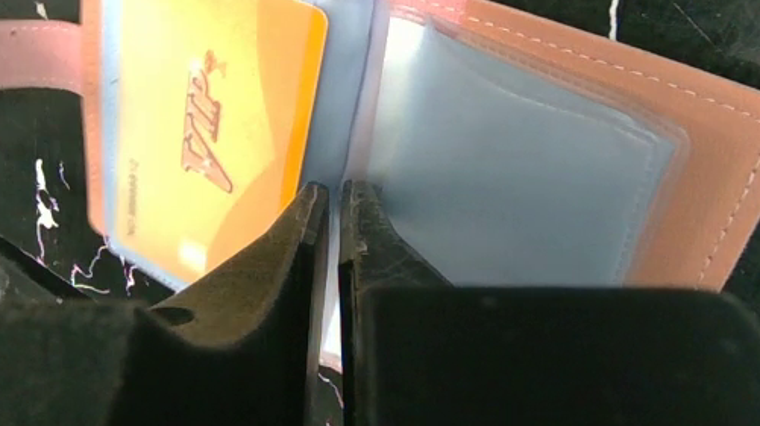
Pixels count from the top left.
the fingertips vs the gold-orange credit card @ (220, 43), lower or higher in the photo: lower
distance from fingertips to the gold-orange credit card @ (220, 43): 4.2 centimetres
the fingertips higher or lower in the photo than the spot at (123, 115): lower
